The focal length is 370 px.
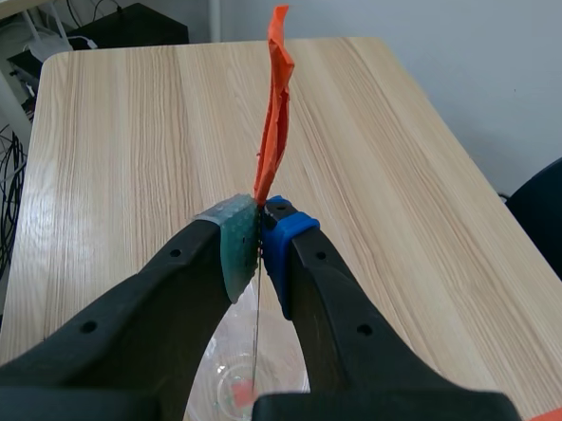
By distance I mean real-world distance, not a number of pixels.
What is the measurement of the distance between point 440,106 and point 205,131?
704 mm

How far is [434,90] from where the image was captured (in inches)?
37.43

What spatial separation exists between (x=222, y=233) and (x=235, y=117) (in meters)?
0.49

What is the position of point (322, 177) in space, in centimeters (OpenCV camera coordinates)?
(5.7, -4.5, 50.8)

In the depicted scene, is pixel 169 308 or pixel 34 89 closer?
pixel 169 308

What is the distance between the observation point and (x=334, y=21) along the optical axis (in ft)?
3.35

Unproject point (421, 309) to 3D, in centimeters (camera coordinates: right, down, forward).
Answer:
(15.6, 11.0, 40.6)

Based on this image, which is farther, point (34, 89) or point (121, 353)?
point (34, 89)

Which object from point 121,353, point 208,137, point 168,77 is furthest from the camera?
point 168,77

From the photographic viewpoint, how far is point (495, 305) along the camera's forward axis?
415 millimetres

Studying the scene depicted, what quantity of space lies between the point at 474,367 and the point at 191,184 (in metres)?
0.39

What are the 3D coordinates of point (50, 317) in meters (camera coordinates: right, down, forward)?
(-0.228, 0.106, 0.374)

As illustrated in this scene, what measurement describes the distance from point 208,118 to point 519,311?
0.48 metres

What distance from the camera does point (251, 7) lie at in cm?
118.6

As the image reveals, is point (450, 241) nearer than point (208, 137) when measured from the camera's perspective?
Yes

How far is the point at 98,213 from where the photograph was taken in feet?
1.46

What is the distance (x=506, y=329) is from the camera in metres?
0.40

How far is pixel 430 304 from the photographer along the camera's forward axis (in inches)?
16.15

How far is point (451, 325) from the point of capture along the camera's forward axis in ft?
1.30

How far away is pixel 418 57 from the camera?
3.042ft

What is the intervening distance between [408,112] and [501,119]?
429 millimetres

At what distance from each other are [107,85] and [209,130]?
188 millimetres

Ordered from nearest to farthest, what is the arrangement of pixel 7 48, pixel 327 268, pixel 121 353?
pixel 121 353 → pixel 327 268 → pixel 7 48
